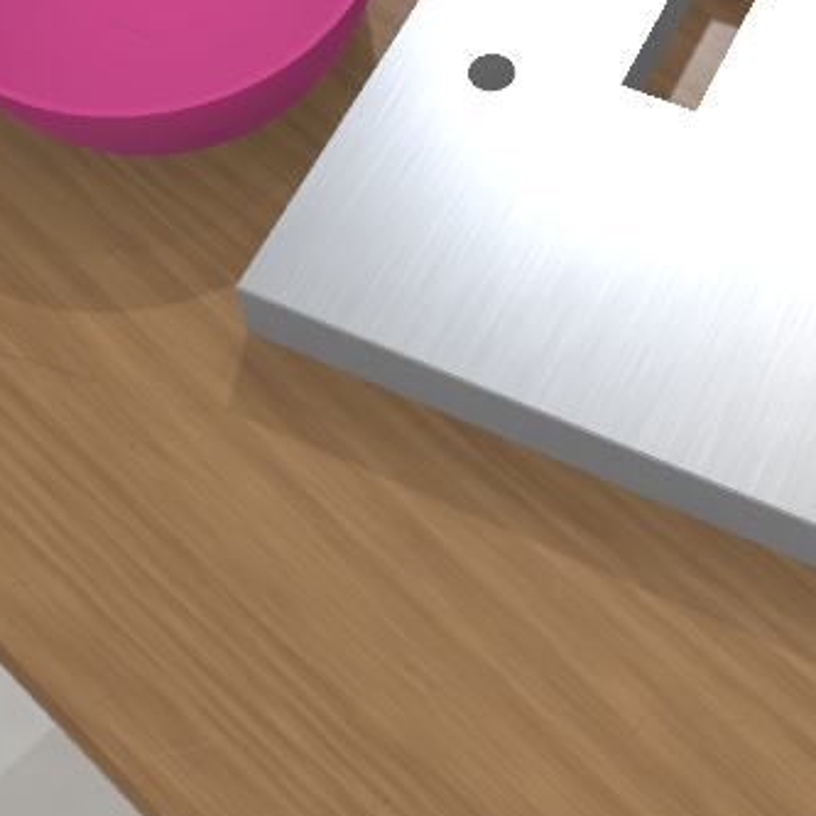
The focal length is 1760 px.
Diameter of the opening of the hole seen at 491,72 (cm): 0.9 cm
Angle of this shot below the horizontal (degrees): 62 degrees
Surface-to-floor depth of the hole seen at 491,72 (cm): 1.1 cm
